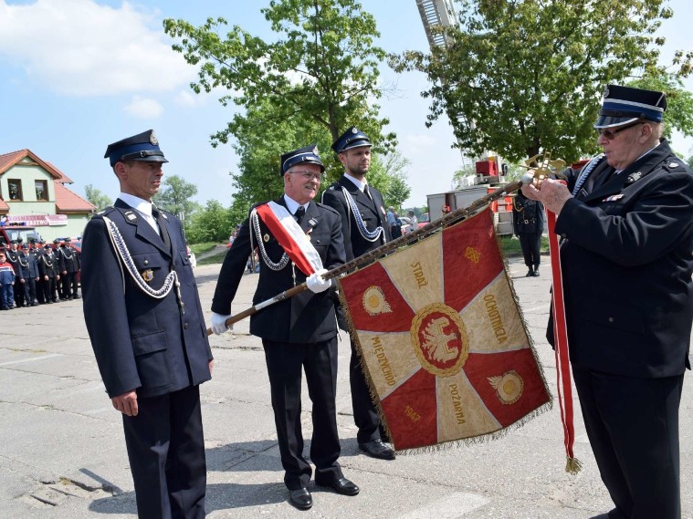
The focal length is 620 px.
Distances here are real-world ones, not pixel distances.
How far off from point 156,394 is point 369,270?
1303mm

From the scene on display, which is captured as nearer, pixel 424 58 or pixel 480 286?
pixel 480 286

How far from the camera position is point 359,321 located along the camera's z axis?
3478 millimetres

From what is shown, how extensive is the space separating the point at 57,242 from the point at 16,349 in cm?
1178

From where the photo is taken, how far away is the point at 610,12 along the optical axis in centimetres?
1677

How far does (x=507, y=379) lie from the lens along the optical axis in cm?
319

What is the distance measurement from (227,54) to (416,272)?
18.2 m

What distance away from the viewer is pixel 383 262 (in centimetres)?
342

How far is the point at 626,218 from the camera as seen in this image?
2.41 m

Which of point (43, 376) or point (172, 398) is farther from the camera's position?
point (43, 376)

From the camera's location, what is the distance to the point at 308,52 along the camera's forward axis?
19.5 m

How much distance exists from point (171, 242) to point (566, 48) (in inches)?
644

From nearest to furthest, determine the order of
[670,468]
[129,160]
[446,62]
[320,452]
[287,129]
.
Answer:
[670,468], [129,160], [320,452], [446,62], [287,129]

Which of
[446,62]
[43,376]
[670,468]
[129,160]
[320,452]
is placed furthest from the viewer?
[446,62]

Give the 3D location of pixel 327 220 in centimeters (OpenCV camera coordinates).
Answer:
(-13, -26, 413)

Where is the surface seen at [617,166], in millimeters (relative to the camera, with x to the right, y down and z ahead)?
(1165, -400, 2697)

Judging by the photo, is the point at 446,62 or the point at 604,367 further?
the point at 446,62

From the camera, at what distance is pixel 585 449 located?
4.05 m

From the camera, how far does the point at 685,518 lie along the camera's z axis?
10.2 ft

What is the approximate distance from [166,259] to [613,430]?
7.33 feet

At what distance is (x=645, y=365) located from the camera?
2497mm

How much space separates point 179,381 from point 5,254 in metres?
18.9

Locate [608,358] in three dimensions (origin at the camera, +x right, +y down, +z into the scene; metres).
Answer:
(1.08, 0.41, 2.58)
